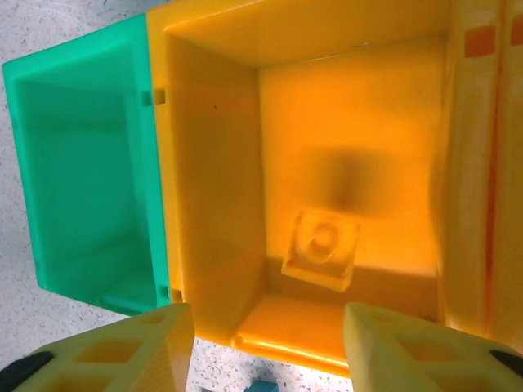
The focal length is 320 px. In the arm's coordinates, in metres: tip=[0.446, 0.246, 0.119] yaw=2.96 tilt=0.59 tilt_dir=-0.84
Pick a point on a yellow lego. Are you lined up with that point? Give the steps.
Yellow lego: at (320, 247)
Going straight down, the gripper lands at: (349, 241)
Gap right in the image ≈ -0.017 m
Gap up in the image ≈ -0.005 m
Image right, in the arm's axes = (cos(yaw), sin(yaw)) = (cos(2.96), sin(2.96)) = (-0.984, 0.181)
Image up, in the arm's axes = (-sin(yaw), cos(yaw)) = (-0.181, -0.984)
Move = gap right × image right + gap up × image up = -0.017 × (-0.984, 0.181) + (-0.005) × (-0.181, -0.984) = (0.018, 0.002) m
New position = tip + move = (0.446, 0.246) + (0.018, 0.002) = (0.464, 0.248) m
Length of the move = √(0.018² + 0.002²) = 0.018 m
Lined up (within 0.02 m)? 0.018 < 0.02, so yes
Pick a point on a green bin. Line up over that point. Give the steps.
Green bin: at (73, 163)
Going straight down, the gripper lands at: (349, 241)
Gap right in the image ≈ -0.176 m
Gap up in the image ≈ 0.046 m
Image right, in the arm's axes = (cos(yaw), sin(yaw)) = (cos(2.96), sin(2.96)) = (-0.984, 0.181)
Image up, in the arm's axes = (-sin(yaw), cos(yaw)) = (-0.181, -0.984)
Move = gap right × image right + gap up × image up = -0.176 × (-0.984, 0.181) + 0.046 × (-0.181, -0.984) = (0.165, -0.077) m
New position = tip + move = (0.446, 0.246) + (0.165, -0.077) = (0.611, 0.169) m
Length of the move = √(0.165² + (-0.077)²) = 0.182 m
Already lined up (within 0.02 m)? 0.182 ≥ 0.02, so no
